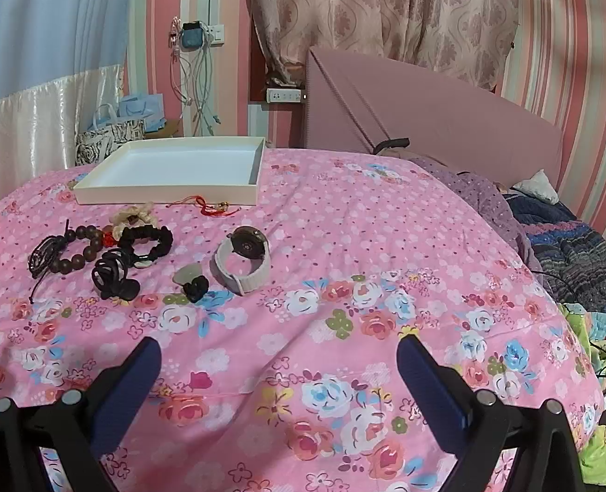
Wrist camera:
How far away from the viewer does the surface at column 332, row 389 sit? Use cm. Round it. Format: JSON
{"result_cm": 21}
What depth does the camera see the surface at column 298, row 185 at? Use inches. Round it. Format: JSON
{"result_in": 19}
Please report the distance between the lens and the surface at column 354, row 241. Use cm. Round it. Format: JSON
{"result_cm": 37}
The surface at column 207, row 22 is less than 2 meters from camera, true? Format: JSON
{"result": true}
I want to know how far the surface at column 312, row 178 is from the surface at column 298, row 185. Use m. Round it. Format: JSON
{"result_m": 0.04}
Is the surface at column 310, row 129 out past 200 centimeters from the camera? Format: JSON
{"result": false}
